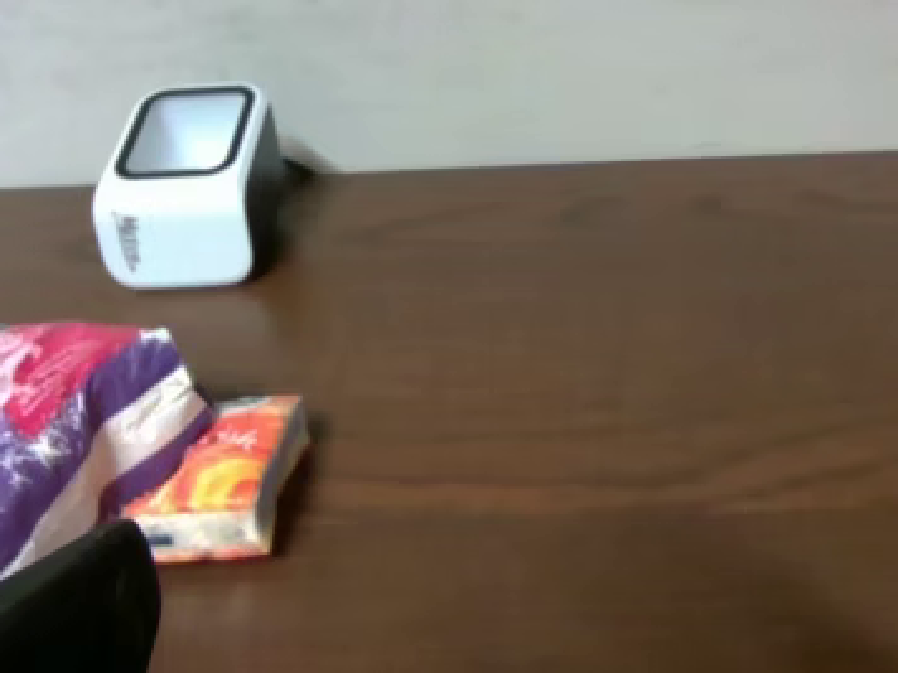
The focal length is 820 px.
- Tool tip moves 100 millimetres along its heading. Still short of the orange Kleenex packet afterwards?
- yes
- Estimate the left/right move needed to align the gripper with the orange Kleenex packet. Tell me briefly.
- For the orange Kleenex packet: 125 millimetres to the left.
